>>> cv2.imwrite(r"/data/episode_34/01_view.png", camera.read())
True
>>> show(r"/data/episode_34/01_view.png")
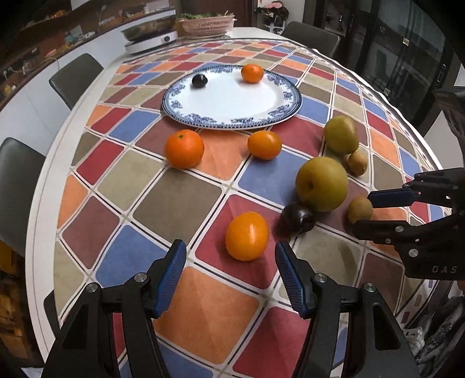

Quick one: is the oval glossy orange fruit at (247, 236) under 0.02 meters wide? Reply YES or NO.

NO

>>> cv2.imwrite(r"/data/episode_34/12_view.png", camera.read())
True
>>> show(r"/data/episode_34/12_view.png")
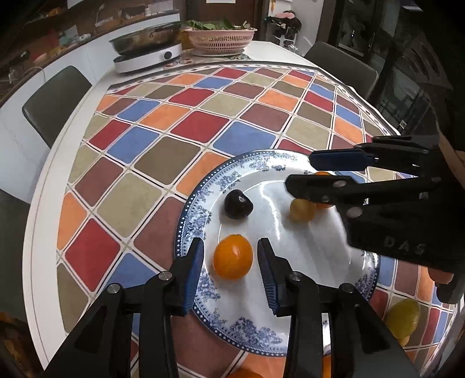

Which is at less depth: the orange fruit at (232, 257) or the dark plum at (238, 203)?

the orange fruit

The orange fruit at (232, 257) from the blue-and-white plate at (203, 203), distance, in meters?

0.067 meters

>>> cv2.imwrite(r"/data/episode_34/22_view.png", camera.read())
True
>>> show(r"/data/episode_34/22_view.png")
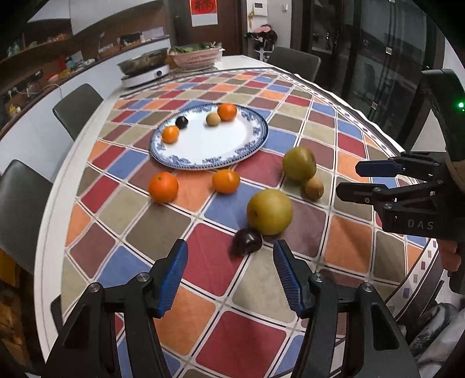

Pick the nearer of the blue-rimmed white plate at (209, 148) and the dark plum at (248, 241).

the dark plum

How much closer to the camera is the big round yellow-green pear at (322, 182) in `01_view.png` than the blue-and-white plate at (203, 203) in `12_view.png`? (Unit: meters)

0.046 meters

